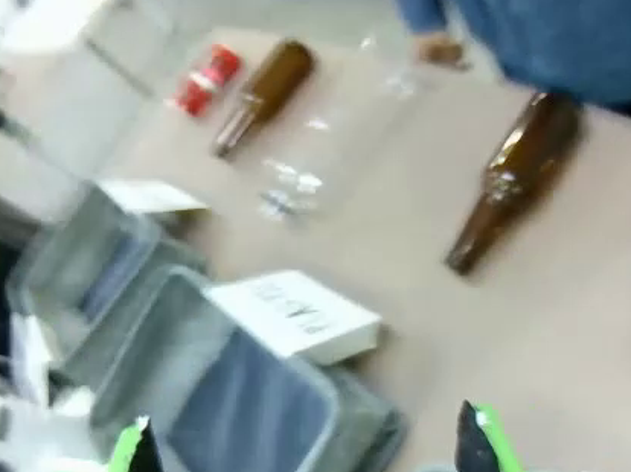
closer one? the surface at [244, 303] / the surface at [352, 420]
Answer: the surface at [352, 420]
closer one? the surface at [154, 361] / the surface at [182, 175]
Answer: the surface at [154, 361]
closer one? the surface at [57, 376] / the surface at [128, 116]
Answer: the surface at [57, 376]
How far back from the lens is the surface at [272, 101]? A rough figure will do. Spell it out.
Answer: seven hundred thirty millimetres
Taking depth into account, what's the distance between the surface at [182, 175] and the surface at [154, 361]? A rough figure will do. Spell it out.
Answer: three hundred thirty-two millimetres
